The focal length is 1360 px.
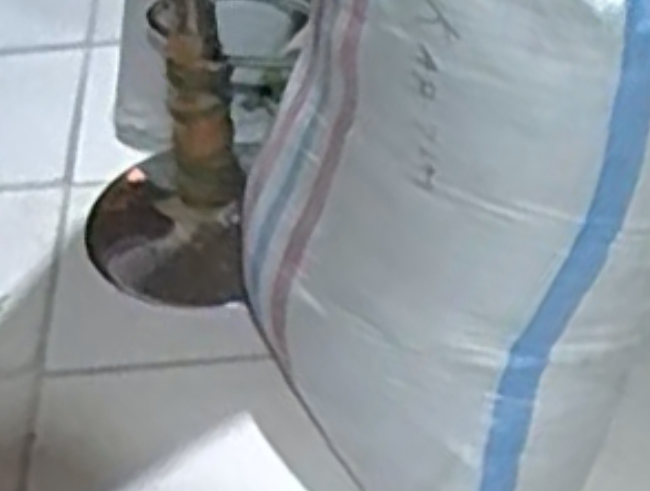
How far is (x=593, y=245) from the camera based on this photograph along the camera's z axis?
1.293 metres

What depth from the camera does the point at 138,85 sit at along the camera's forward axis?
6.920 ft

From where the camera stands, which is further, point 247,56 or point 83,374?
point 247,56

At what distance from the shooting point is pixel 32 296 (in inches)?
73.87

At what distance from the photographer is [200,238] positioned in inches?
76.05

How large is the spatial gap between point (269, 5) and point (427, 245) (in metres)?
0.657

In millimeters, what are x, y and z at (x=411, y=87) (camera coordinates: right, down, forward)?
(81, -148, 1281)

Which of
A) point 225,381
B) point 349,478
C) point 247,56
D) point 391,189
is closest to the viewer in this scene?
point 391,189

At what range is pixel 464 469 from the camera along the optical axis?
143.1 centimetres

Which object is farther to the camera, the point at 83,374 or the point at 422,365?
the point at 83,374

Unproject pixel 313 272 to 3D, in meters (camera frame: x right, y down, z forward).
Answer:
(-0.013, 0.029, 1.501)

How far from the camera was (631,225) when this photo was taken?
4.200 feet

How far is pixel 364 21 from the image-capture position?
4.275 ft

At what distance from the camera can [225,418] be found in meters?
1.640

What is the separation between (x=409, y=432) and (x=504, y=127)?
380 millimetres

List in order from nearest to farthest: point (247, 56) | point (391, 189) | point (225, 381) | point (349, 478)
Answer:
1. point (391, 189)
2. point (349, 478)
3. point (225, 381)
4. point (247, 56)

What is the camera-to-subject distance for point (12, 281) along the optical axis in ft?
6.284

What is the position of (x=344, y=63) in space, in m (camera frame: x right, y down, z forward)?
(0.020, -0.185, 1.381)

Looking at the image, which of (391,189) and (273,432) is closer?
(391,189)

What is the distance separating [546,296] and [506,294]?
46 mm

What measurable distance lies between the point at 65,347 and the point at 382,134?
0.640 metres

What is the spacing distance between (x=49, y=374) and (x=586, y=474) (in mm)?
684

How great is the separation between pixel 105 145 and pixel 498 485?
3.066 ft
